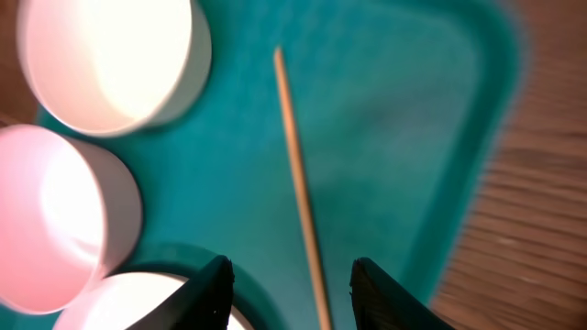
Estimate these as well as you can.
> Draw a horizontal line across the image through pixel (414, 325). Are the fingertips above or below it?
above
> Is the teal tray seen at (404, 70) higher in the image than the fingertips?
yes
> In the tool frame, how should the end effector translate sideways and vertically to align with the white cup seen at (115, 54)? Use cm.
12.8 to the left / 5.4 up
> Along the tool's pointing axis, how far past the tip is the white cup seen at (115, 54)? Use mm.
155
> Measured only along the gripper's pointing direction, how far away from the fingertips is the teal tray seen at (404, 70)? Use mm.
119
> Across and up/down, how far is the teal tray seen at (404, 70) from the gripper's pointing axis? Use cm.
7.0 to the right / 4.8 up
